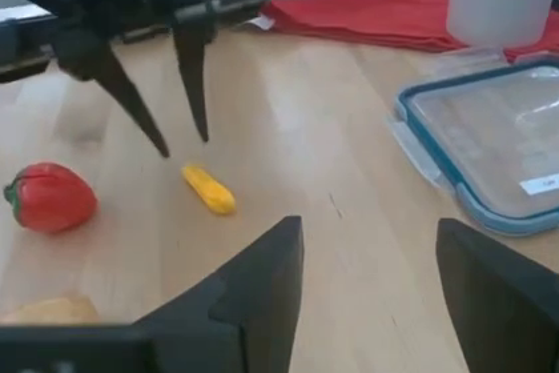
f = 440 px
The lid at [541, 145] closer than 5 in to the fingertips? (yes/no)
No.
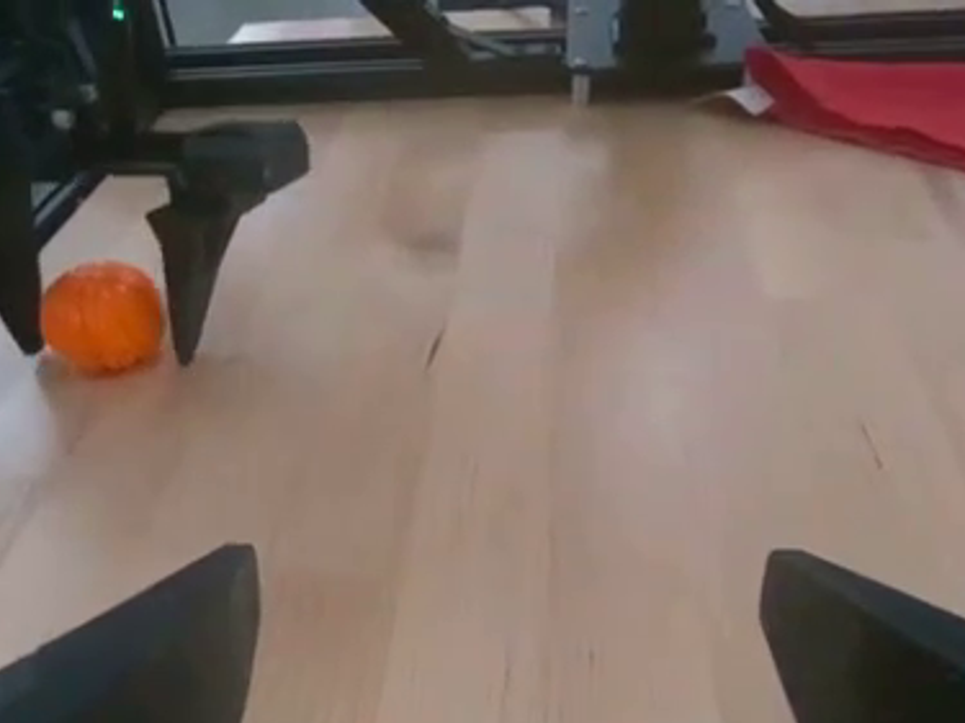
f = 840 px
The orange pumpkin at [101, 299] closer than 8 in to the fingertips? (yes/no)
No.
